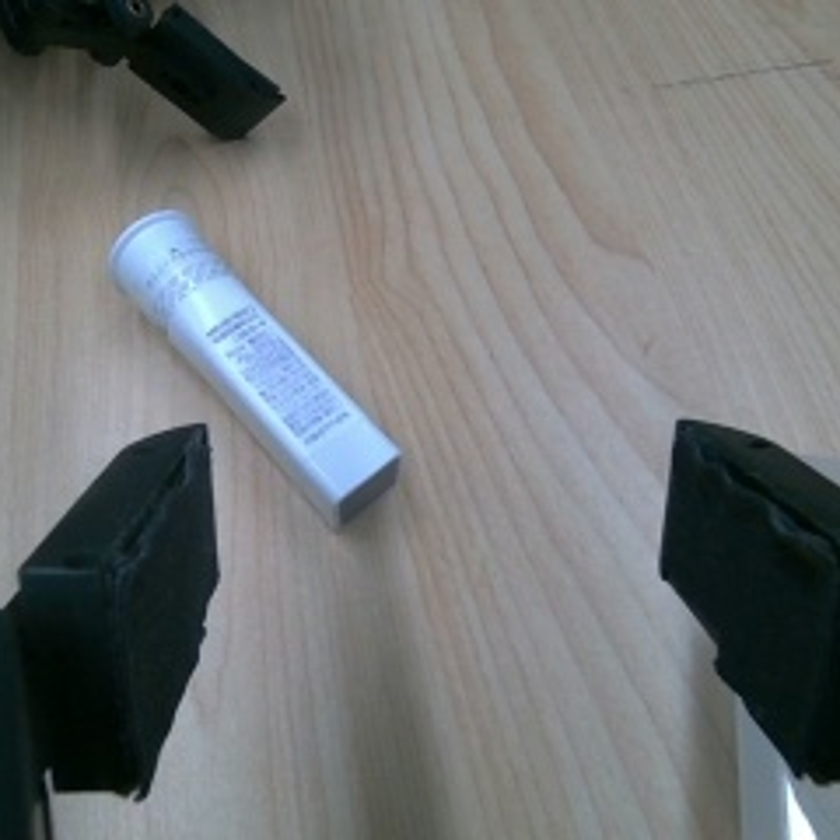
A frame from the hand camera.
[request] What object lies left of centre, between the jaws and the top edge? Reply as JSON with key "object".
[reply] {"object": "white tube with printed text"}
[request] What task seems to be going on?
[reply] Picking up a white tube
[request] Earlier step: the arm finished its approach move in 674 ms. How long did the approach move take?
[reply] The approach move took 674 ms.
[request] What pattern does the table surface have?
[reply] Wavy wood grain
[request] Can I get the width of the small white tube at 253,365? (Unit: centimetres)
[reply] 2.1
